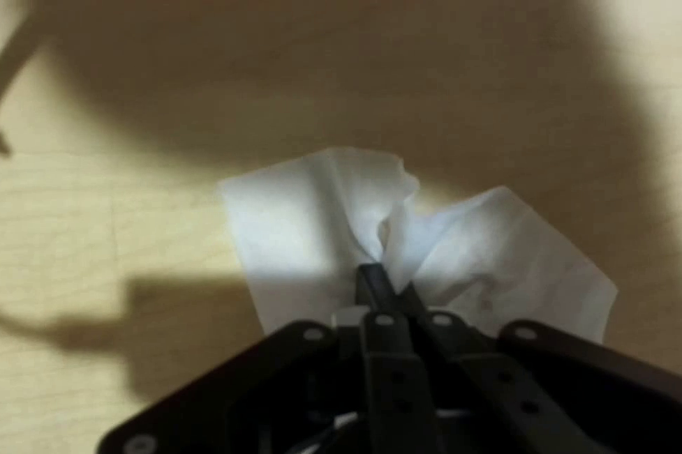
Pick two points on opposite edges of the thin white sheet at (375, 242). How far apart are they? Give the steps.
Real size ≈ 11.5 cm
Edge pixels: (232, 238), (576, 248)
Size in the image = √((576 − 232)² + (248 − 238)²) = 344 px
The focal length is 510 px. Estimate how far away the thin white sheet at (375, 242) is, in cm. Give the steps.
Distance = focal length × real size ÷ size in the image = 510 × 11.5 ÷ 344 = 17.0 cm
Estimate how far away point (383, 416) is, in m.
0.086
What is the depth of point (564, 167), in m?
0.169
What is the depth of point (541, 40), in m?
0.166
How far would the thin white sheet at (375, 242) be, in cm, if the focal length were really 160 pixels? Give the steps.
Distance = focal length × real size ÷ size in the image = 160 × 11.5 ÷ 344 = 5.3 cm
